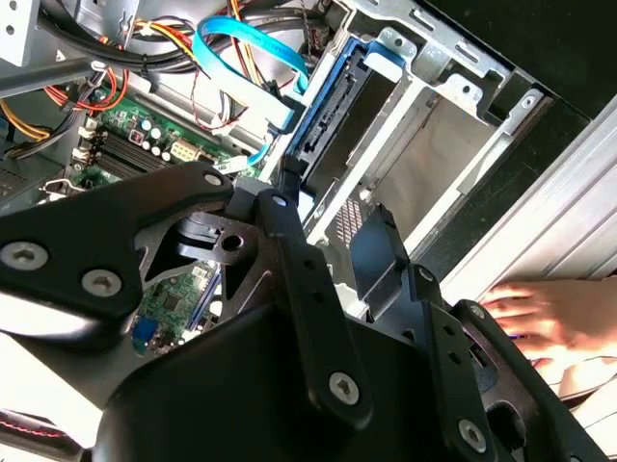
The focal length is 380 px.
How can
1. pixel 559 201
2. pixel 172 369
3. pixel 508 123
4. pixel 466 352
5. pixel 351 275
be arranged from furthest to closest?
1. pixel 559 201
2. pixel 351 275
3. pixel 508 123
4. pixel 466 352
5. pixel 172 369

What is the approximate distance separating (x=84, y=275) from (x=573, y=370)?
1.519 ft

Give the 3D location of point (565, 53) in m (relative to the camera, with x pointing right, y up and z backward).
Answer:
(0.097, 0.066, -0.141)

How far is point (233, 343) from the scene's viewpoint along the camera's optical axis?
0.233 ft

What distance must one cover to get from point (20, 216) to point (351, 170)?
14.4 centimetres

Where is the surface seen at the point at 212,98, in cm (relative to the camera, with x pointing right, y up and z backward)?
(-7.9, 10.9, -31.8)

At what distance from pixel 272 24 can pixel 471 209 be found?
0.523ft

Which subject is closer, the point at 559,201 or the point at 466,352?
the point at 466,352

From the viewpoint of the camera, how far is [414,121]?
1.063ft

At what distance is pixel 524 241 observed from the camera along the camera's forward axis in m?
0.378

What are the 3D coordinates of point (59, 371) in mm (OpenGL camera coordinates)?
(-39, -23, -60)

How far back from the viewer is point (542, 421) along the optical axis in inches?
3.41

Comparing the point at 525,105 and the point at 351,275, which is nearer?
the point at 525,105

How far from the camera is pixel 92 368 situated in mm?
63

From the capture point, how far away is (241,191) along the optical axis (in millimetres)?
119

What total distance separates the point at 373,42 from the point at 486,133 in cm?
6.7

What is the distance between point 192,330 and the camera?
0.426m

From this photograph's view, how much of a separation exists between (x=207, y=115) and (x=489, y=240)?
0.967 ft

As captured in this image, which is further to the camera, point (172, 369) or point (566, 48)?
point (566, 48)

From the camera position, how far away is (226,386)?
0.063 m

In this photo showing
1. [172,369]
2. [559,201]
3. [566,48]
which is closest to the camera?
[172,369]

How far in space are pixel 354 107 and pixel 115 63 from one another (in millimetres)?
174

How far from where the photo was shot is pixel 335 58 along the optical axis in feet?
0.561
